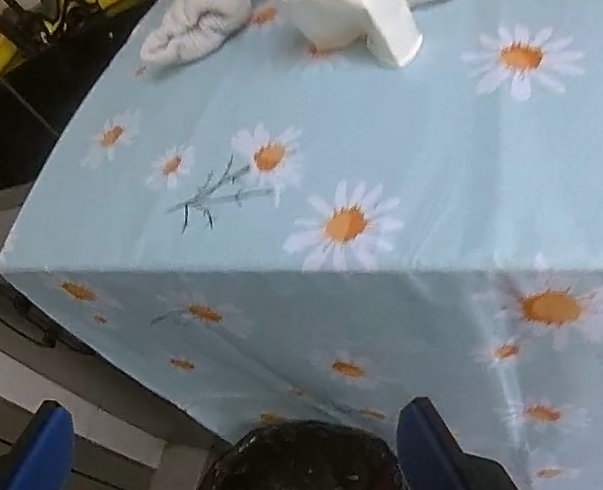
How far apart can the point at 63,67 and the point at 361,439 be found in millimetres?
646

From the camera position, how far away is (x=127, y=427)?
1.130 m

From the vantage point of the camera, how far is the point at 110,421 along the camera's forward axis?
1086 millimetres

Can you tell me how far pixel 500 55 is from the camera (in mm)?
261

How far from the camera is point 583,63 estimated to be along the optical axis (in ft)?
0.764

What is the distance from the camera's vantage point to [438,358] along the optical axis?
0.919 ft

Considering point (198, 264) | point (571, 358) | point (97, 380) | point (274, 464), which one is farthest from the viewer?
point (97, 380)

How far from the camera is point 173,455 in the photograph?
1210 mm

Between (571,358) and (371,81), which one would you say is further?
(371,81)

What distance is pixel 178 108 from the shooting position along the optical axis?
1.238 ft

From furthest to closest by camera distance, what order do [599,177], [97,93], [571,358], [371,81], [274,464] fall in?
[274,464] > [97,93] > [371,81] > [571,358] > [599,177]

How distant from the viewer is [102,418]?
107.2cm

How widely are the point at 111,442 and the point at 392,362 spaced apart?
0.996m

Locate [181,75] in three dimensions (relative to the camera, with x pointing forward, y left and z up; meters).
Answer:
(0.411, 0.094, 0.139)

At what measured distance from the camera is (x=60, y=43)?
0.677 meters

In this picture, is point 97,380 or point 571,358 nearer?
point 571,358

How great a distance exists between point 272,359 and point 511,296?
0.664 ft

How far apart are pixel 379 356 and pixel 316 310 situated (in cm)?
5.7

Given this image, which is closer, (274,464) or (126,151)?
(126,151)

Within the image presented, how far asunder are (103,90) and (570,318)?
1.438 feet

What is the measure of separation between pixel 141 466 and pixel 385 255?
115.9cm

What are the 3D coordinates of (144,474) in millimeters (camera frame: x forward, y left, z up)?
(1177, 374, -561)

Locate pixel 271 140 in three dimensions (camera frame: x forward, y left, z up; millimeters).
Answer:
(304, 17, 60)
